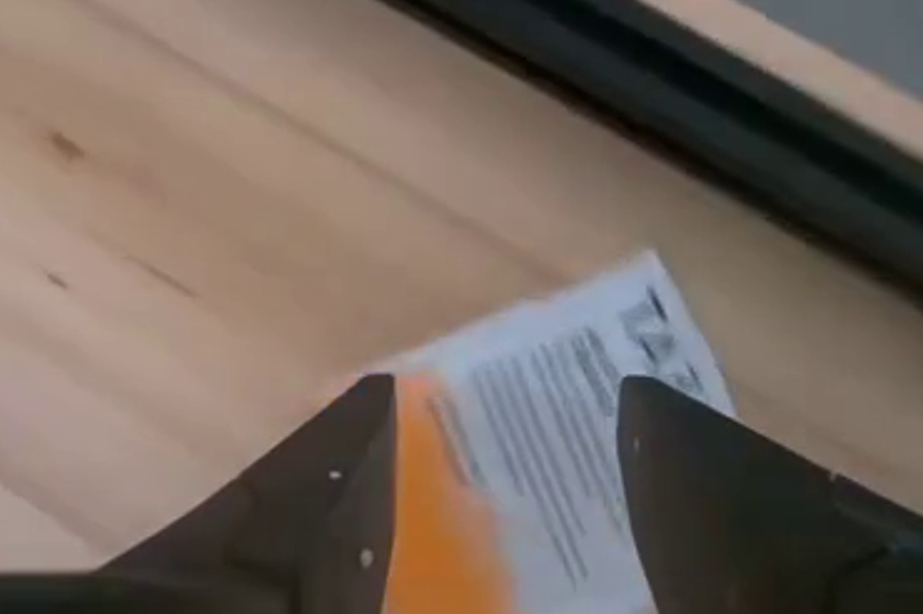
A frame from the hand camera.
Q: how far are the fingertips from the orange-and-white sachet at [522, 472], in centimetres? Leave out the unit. 6.1
